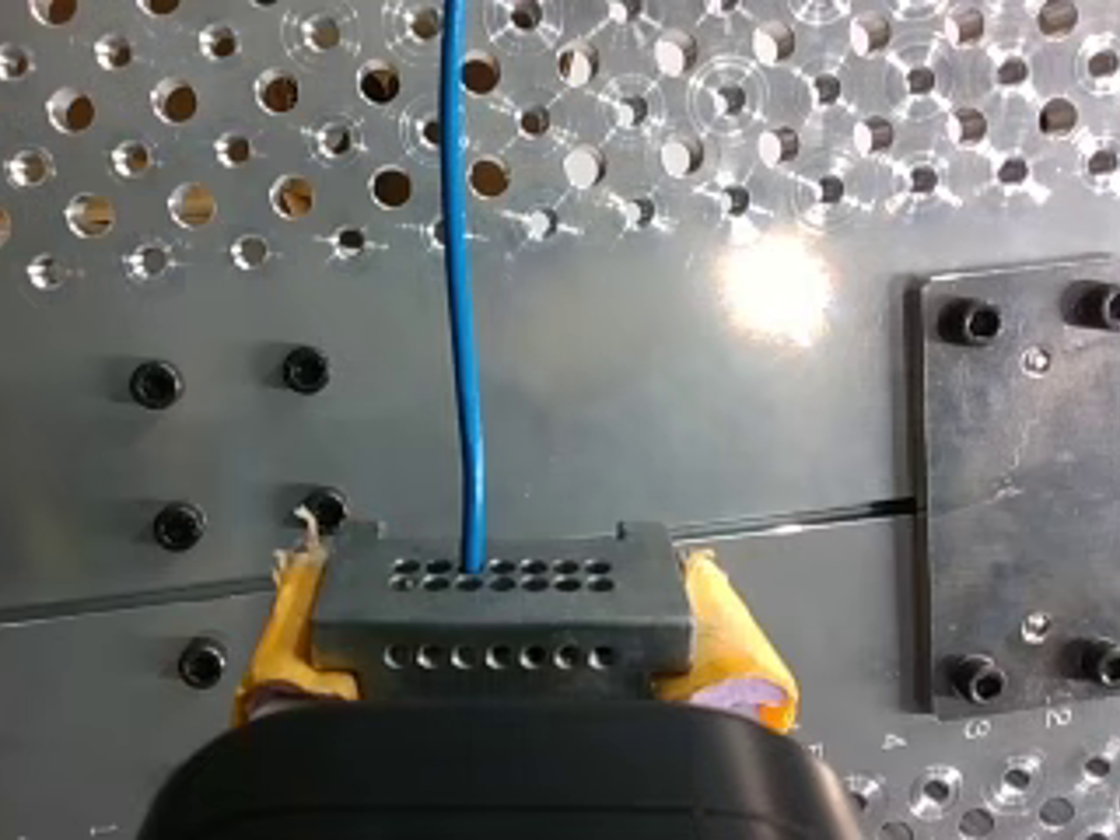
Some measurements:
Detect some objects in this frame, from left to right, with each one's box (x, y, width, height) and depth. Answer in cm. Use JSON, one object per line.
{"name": "black bolt", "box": [130, 360, 56, 50], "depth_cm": 21.6}
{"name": "black bolt", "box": [154, 504, 52, 49], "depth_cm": 22.2}
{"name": "black bolt", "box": [178, 637, 50, 53], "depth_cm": 22.8}
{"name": "black bolt", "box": [280, 346, 49, 50], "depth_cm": 21.8}
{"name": "black bolt", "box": [301, 486, 49, 50], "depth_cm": 22.5}
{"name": "black metal plate", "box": [312, 525, 381, 175], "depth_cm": 11.0}
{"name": "black bolt", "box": [938, 298, 66, 48], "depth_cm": 22.3}
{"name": "black bolt", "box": [948, 654, 60, 53], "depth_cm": 23.5}

